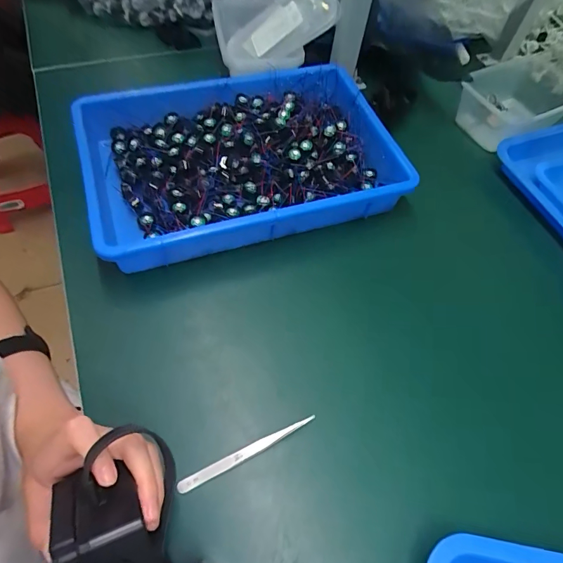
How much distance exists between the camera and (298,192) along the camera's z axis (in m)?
0.489

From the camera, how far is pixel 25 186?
1200 mm

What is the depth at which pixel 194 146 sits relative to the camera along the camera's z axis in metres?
0.507

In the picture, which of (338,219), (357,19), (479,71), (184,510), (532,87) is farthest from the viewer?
(357,19)

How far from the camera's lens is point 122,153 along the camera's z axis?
0.515 meters

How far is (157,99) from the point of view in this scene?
52.6 centimetres

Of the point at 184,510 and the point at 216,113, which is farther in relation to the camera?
the point at 216,113

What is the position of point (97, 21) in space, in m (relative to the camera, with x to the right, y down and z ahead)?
(-0.317, -0.448, 0.694)

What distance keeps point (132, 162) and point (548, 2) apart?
0.759 m

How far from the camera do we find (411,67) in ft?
1.949

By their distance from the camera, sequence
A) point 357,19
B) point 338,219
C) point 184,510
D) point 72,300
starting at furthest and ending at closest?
point 357,19
point 338,219
point 72,300
point 184,510

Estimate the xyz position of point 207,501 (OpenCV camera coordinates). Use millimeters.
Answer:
(-63, 186, 340)

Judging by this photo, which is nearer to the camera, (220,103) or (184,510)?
(184,510)

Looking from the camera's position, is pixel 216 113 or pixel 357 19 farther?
pixel 357 19

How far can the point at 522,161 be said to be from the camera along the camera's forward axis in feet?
1.938

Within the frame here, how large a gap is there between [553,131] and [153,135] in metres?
0.572

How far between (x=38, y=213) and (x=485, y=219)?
125.6 cm

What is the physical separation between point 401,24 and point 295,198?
13.74 inches

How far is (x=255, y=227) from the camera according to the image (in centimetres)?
43.2

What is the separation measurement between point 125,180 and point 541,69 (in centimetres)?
70.9

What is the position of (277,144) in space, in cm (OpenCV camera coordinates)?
(-0.5, -17.4, 51.2)

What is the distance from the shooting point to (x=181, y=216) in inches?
18.02

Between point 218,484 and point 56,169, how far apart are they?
42.5 centimetres
